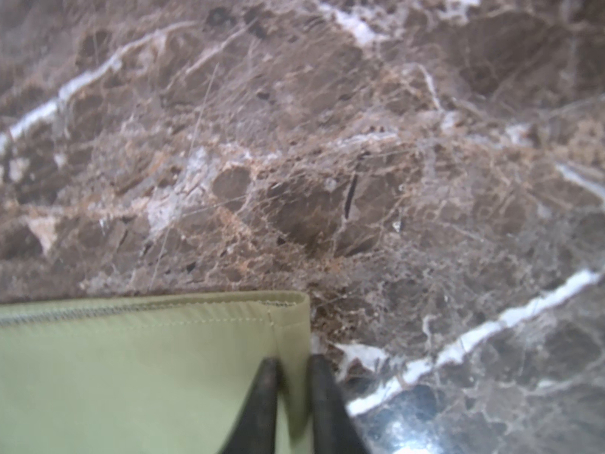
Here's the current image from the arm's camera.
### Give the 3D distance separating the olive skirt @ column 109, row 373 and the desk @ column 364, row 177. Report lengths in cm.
about 12.8 centimeters

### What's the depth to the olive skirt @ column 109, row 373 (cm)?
about 10.1 centimeters

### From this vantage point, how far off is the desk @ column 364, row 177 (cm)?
about 10.3 centimeters

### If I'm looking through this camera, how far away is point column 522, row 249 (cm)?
about 10.0 centimeters

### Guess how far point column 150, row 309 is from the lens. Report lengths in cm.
about 10.3 centimeters

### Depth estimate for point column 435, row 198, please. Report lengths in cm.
about 10.2 centimeters

